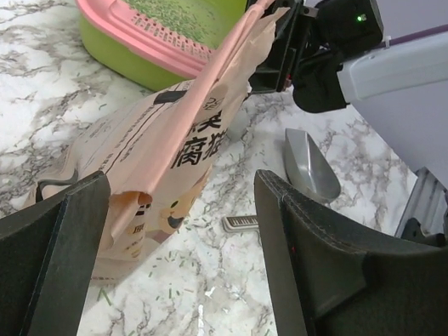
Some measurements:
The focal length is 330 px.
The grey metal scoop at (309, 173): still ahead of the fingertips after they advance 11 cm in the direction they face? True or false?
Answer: True
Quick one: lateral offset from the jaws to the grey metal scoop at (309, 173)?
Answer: Right 18.6 cm
